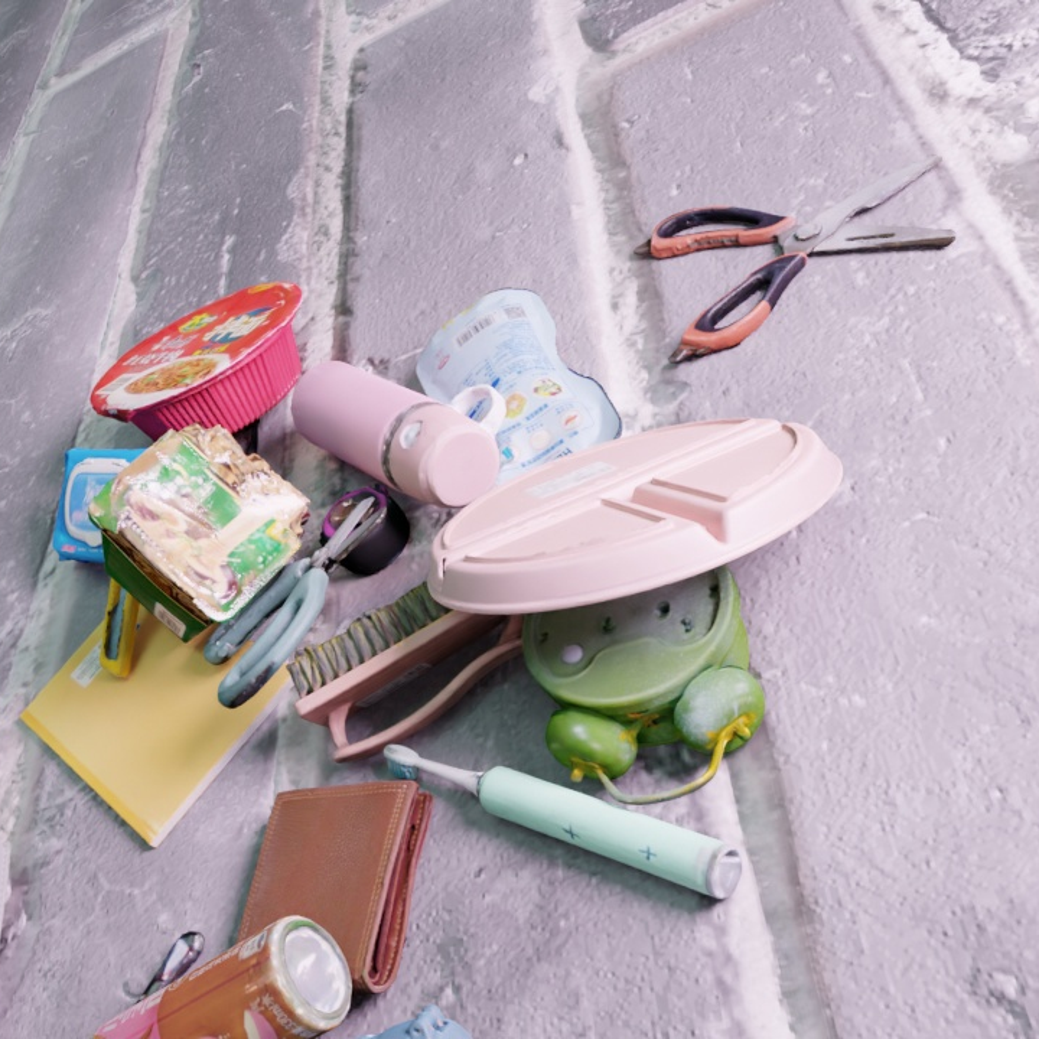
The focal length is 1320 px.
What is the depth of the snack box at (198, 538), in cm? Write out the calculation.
Edges: (139, 454), (270, 580)
Physical size parallel to the image plane ~ 12.3 cm
Size in the image = sqrt((270 - 139)**2 + (580 - 454)**2) = 182 px
Distance = focal length * physical size / size in the image = 1320 * 12.3 / 182 = 89.2 cm
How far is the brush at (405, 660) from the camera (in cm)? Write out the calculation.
Edges: (329, 734), (521, 618)
Physical size parallel to the image plane ~ 13.3 cm
Size in the image = sqrt((521 - 329)**2 + (734 - 618)**2) = 224 px
Distance = focal length * physical size / size in the image = 1320 * 13.3 / 224 = 78.4 cm
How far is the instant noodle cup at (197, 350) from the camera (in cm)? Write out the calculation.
Edges: (90, 404), (302, 298)
Physical size parallel to the image plane ~ 19.1 cm
Size in the image = sqrt((302 - 90)**2 + (404 - 298)**2) = 237 px
Distance = focal length * physical size / size in the image = 1320 * 19.1 / 237 = 106.4 cm
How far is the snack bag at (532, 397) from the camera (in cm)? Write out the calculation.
Edges: (459, 312), (559, 458)
Physical size parallel to the image plane ~ 12.1 cm
Size in the image = sqrt((559 - 459)**2 + (458 - 312)**2) = 177 px
Distance = focal length * physical size / size in the image = 1320 * 12.1 / 177 = 90.2 cm
